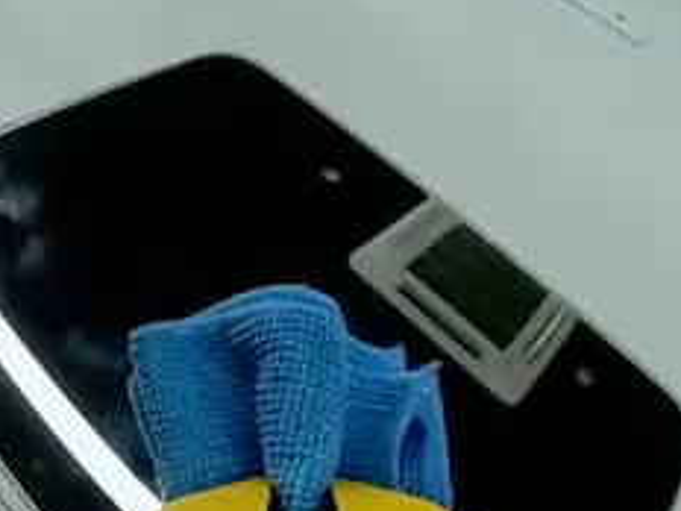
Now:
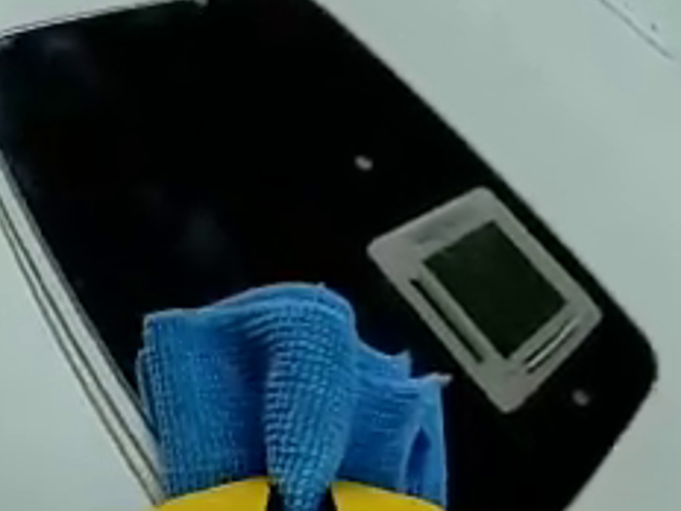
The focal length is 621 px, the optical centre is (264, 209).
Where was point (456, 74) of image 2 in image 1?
[427, 119]
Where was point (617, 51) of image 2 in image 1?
[587, 51]
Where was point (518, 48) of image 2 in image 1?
[486, 72]
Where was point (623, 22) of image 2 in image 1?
[587, 15]
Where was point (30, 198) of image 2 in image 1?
out of view
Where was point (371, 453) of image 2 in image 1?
on the gripper
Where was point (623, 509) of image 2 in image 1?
out of view
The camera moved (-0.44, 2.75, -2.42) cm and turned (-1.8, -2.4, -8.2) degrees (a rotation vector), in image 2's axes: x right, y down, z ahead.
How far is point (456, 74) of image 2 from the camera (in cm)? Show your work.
In image 1: (427, 119)
Lens distortion: too large to triangulate
Depth ≈ 27.0 cm
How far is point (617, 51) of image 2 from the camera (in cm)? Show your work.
In image 1: (587, 51)
Lens distortion: too large to triangulate
Depth ≈ 36.9 cm
